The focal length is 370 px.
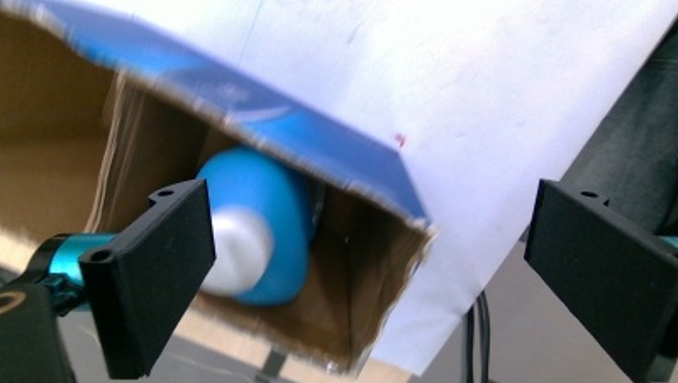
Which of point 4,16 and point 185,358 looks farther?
point 185,358

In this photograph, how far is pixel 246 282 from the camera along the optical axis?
146 mm

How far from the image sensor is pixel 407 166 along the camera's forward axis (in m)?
0.327

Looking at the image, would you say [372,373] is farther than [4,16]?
Yes

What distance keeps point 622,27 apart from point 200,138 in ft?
1.143

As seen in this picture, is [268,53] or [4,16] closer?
[4,16]

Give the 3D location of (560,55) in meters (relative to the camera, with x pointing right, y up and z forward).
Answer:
(0.179, 0.110, 0.295)

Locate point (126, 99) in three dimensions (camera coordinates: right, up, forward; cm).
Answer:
(-9.2, 4.0, 15.8)

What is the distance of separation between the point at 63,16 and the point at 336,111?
0.192 metres

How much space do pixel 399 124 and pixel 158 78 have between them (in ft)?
0.678

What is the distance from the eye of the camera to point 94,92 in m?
0.300

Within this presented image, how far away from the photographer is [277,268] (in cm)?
16.8

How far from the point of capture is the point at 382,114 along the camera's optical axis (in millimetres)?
313

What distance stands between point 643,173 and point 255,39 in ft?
1.335

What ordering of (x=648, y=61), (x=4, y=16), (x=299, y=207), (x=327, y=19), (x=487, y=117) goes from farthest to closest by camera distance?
(x=648, y=61) > (x=487, y=117) > (x=327, y=19) > (x=4, y=16) > (x=299, y=207)

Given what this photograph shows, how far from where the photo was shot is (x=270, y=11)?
29.1 centimetres

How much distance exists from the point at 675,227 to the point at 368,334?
376 mm

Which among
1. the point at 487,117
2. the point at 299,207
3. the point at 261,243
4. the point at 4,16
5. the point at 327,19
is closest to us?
the point at 261,243

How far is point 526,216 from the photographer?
339 millimetres

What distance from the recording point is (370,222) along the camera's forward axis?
0.971 feet

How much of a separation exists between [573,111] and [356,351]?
267 millimetres

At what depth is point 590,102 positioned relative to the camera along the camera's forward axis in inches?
12.06

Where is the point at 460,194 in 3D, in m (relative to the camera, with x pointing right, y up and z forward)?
(0.110, -0.002, 0.334)
